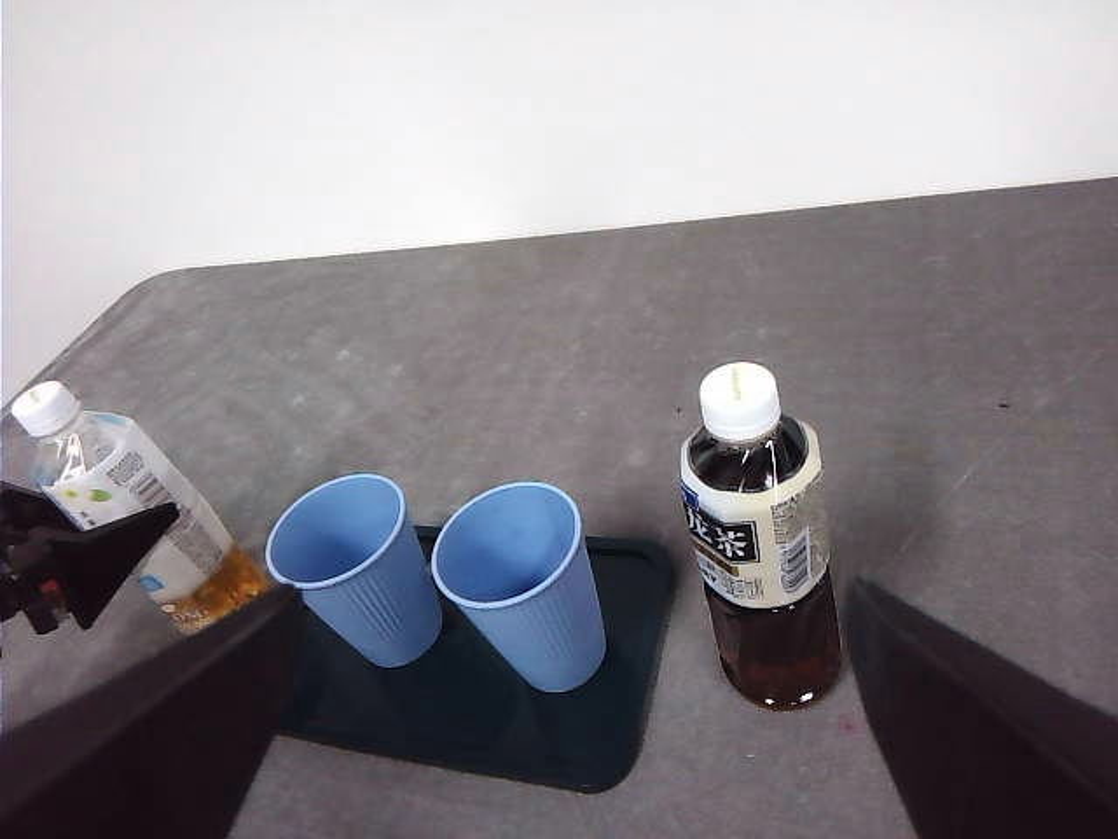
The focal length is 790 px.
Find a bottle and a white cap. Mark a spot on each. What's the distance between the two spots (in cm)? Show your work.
Bottle: pixel (752, 467), depth ~ 31.7 cm
White cap: pixel (739, 401), depth ~ 30.8 cm
Difference in the image plane ~ 2.7 cm
Depth difference = 31.7 - 30.8 = 0.9 cm
Total distance = sqrt(difference in the image plane**2 + depth difference**2) = sqrt(2.7**2 + 0.9**2) = 2.8 cm
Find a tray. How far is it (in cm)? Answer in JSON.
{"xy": [456, 708], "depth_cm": 47.0}
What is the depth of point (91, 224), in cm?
101.0
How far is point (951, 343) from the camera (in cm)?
59.0
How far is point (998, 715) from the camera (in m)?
0.083
